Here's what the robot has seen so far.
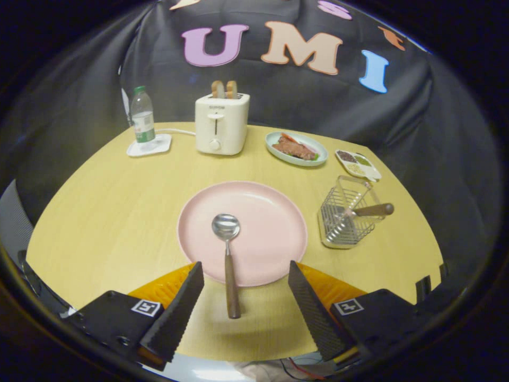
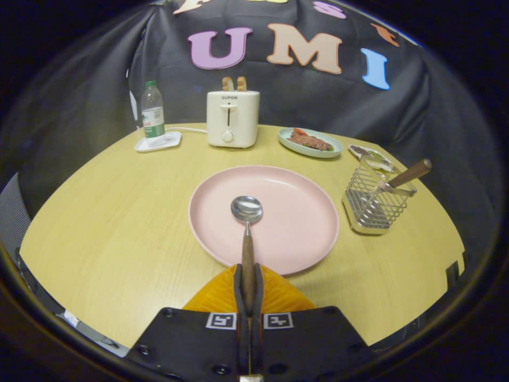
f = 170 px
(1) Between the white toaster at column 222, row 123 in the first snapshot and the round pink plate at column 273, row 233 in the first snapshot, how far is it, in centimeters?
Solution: 28.6
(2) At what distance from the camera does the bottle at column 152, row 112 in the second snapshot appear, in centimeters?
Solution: 34.6
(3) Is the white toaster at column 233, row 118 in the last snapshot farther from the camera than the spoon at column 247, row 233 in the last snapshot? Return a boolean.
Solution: true
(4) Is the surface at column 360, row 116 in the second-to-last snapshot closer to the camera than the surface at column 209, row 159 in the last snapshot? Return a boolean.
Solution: false
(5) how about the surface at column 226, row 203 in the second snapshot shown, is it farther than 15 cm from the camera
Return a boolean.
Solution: true
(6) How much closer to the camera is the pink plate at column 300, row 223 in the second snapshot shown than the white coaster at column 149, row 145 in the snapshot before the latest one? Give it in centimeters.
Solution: 18.4
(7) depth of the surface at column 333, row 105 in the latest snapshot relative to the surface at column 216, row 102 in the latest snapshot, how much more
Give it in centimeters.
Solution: 30.4
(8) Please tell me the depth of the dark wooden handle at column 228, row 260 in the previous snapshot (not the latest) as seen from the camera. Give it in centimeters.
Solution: 19.4
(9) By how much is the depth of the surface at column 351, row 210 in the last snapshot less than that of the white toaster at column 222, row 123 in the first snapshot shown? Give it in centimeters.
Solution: 12.2
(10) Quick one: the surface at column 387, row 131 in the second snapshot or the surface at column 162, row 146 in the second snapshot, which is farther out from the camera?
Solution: surface at column 387, row 131 in the second snapshot
